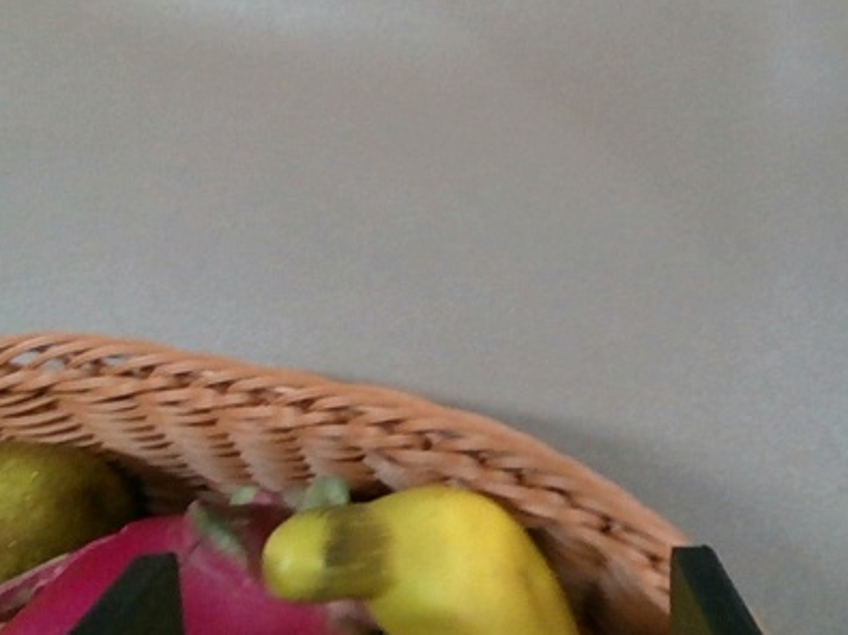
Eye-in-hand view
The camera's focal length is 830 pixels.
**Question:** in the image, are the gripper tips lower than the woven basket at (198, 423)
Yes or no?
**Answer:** Yes.

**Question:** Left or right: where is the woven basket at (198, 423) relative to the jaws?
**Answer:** Left.

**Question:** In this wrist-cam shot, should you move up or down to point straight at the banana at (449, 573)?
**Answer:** Down.

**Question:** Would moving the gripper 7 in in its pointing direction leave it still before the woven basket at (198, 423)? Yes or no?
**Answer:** No.

